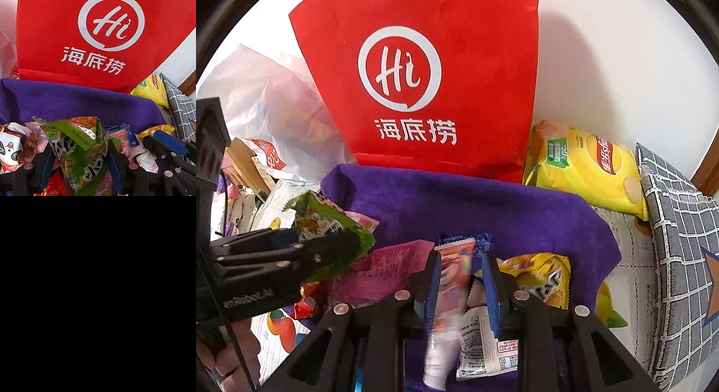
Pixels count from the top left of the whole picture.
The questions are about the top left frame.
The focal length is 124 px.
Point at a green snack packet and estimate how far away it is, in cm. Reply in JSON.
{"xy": [82, 142], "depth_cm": 8.5}
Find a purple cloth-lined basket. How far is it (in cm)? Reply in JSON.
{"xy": [62, 100], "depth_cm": 21.3}
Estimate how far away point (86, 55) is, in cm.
15.9
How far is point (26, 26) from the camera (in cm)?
10.9
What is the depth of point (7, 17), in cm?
16.2
